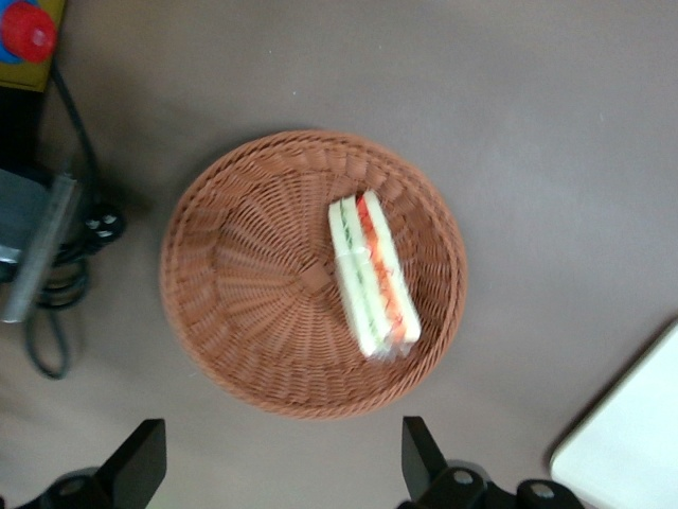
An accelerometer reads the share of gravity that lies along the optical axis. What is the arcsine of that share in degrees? 74 deg
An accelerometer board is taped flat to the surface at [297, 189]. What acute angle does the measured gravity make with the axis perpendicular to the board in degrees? 10 deg
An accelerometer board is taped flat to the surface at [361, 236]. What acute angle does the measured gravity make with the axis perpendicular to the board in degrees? 50 deg
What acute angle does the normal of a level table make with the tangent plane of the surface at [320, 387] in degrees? 36 deg
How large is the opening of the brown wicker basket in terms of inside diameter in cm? 27.3 cm
